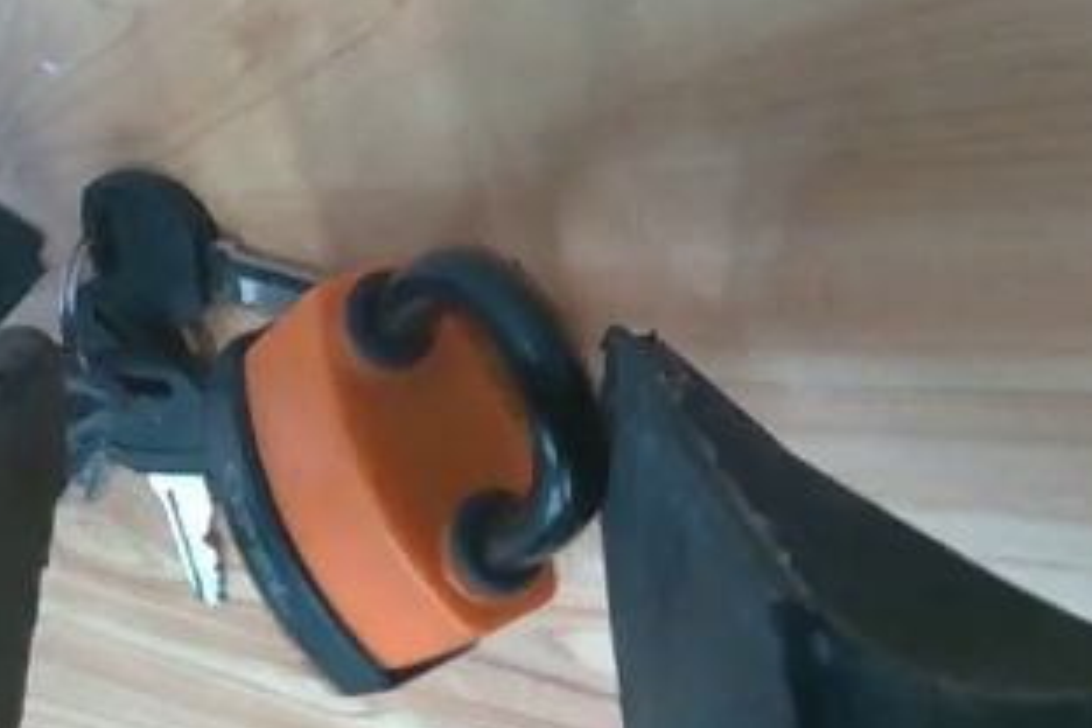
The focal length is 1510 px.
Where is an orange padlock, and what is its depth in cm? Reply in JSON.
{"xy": [411, 453], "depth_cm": 15.5}
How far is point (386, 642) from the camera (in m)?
0.159
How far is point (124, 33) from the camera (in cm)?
20.5
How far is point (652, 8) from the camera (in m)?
0.149
